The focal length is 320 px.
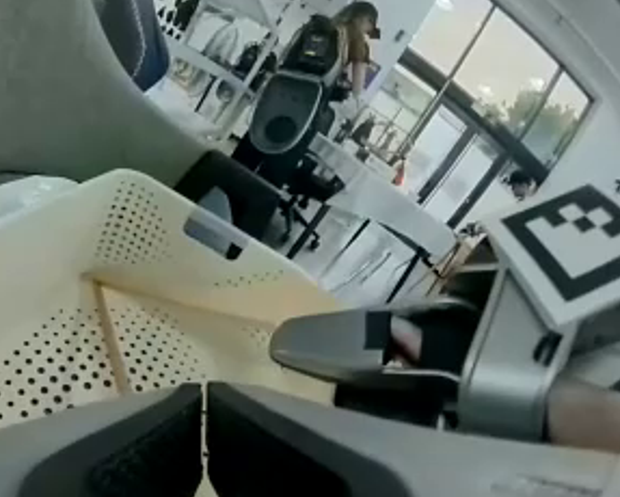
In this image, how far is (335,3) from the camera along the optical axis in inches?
154.18

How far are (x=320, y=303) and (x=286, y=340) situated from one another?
0.584ft

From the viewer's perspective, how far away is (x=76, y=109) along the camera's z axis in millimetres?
255

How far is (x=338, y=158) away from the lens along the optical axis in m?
1.77

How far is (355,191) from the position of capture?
5.434ft

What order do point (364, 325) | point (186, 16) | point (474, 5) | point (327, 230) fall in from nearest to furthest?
point (364, 325), point (186, 16), point (327, 230), point (474, 5)

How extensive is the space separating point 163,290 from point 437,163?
5699 millimetres

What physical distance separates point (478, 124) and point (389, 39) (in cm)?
196.0

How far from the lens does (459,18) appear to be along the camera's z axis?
4.48 meters

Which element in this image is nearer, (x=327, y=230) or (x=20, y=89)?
(x=20, y=89)

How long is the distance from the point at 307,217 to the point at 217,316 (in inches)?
85.74

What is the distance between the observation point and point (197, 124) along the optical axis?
1861 mm

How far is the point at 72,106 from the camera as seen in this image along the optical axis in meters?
0.25

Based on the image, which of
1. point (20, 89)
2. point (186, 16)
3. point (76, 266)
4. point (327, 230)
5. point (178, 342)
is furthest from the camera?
point (327, 230)

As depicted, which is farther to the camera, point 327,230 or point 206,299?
point 327,230

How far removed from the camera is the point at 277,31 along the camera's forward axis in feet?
6.12

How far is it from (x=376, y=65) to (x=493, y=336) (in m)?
5.39

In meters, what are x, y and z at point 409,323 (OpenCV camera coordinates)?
(0.044, 0.033, 0.148)

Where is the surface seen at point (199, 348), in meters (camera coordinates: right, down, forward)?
(-0.122, 0.119, 0.355)

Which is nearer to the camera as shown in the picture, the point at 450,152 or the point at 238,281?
the point at 238,281

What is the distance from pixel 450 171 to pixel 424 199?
62.5 cm

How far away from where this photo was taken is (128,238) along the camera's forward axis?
0.32 m

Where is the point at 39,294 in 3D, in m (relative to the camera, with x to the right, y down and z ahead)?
(-0.238, 0.048, 0.227)
